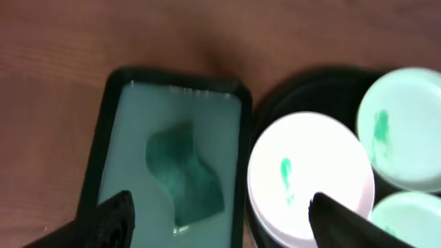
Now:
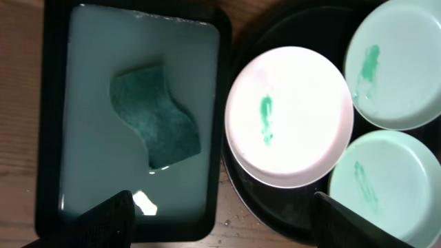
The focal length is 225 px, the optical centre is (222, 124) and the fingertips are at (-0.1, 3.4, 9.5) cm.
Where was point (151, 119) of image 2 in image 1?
[179, 177]
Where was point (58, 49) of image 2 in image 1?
[109, 114]
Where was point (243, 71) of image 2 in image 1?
[263, 135]
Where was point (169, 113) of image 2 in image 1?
[196, 172]
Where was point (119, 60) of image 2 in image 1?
[156, 124]
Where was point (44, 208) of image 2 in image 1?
out of view
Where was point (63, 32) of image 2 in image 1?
[114, 101]
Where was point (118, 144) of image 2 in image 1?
[147, 201]
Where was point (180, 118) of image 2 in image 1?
[206, 177]
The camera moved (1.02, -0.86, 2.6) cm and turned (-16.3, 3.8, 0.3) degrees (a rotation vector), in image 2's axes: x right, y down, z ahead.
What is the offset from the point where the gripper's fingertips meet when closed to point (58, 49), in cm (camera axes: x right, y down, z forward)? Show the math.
In image 1: (109, 114)
Lens distortion: small, but the point shifts too little to triangulate reliably
Depth ≈ 24.0 cm
Right of the camera ≈ -17.8 cm
Down from the camera ≈ -8.2 cm
From the fingertips = (right, down, depth) − fingertips = (-17.8, -8.2, 24.0) − (-0.1, 3.4, 9.5) = (-17.7, -11.6, 14.5) cm
Would closing now pinch that exact spot? no
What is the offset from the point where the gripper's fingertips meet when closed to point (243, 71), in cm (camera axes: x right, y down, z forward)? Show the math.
In image 1: (263, 135)
Lens distortion: small
Without the rotation = (263, 135) rotated by (16.3, -3.8, -0.3) degrees = (248, 70)
Shift in x = 248 − 243 = 5 px, too small to triangulate
Depth ≈ 28.1 cm
Right of the camera = (x − centre x) × depth ÷ focal length = (243 − 222) × 28.1 ÷ 225 = 2.6 cm
Down from the camera = (y − centre y) × depth ÷ focal length = (71 − 124) × 28.1 ÷ 225 = -6.6 cm
From the fingertips = (right, down, depth) − fingertips = (2.6, -6.6, 28.1) − (-0.1, 3.4, 9.5) = (2.7, -10.0, 18.6) cm
Would closing now pinch that exact spot? no
